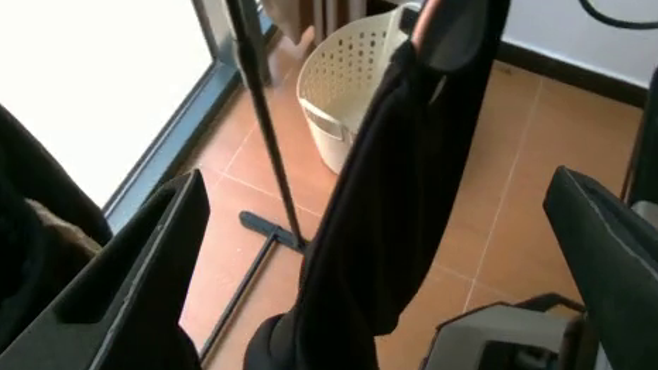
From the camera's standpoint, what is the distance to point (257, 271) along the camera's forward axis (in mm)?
1298

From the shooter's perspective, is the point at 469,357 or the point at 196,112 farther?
the point at 196,112

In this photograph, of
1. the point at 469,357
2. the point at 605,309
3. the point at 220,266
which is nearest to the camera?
the point at 605,309

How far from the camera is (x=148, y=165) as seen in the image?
140.7 cm

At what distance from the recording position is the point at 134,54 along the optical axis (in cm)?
125.2

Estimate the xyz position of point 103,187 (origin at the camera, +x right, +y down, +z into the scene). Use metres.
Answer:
(-0.655, 0.006, 1.349)

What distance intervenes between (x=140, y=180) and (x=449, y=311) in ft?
3.202

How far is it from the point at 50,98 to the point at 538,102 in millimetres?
1412

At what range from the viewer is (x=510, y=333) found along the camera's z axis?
3.195 ft

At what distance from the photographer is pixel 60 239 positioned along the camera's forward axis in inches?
13.58

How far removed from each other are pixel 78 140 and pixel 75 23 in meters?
0.303

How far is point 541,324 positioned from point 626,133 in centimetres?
82.3

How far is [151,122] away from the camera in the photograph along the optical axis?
1419 mm

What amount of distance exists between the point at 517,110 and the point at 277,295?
974 mm

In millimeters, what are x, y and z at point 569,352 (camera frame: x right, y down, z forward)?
(280, 195, 510)

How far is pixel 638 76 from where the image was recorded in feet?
4.607

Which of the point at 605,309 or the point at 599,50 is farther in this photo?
the point at 599,50

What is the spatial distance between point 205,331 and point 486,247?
0.820 m

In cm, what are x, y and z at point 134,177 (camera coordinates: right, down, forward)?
(-58.3, -2.3, 139.2)

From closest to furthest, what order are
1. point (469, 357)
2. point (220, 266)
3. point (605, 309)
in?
point (605, 309)
point (469, 357)
point (220, 266)

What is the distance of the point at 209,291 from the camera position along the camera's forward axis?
1281 millimetres

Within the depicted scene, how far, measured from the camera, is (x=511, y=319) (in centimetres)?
99.1

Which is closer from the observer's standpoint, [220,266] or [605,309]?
[605,309]
